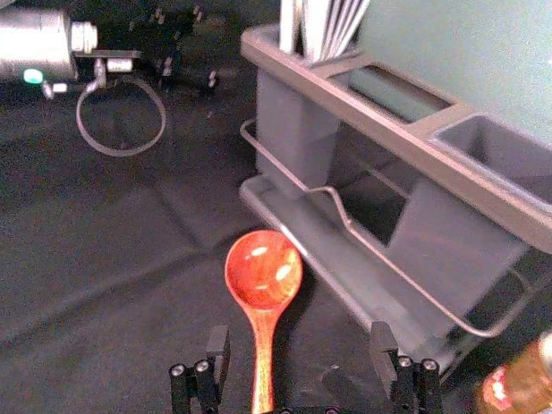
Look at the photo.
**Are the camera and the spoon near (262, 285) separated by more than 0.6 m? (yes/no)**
No.

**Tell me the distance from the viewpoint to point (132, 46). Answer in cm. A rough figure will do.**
33 cm.

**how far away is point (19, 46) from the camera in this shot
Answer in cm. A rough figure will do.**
29 cm.

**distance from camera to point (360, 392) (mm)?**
239 mm.

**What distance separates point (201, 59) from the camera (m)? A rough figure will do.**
0.61 m.

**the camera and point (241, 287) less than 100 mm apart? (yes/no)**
No.

